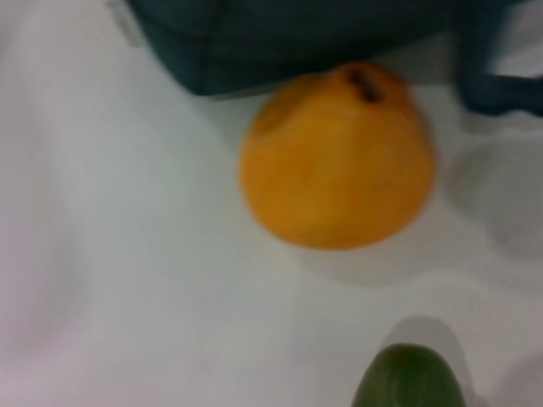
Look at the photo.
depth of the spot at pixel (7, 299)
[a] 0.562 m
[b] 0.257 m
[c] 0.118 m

b

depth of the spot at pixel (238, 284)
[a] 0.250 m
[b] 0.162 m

a

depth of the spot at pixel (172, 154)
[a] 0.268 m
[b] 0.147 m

a

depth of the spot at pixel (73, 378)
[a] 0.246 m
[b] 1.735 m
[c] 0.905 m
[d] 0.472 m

a

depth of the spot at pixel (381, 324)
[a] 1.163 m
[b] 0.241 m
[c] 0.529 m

b

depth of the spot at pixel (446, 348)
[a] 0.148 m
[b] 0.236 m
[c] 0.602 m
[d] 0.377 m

b

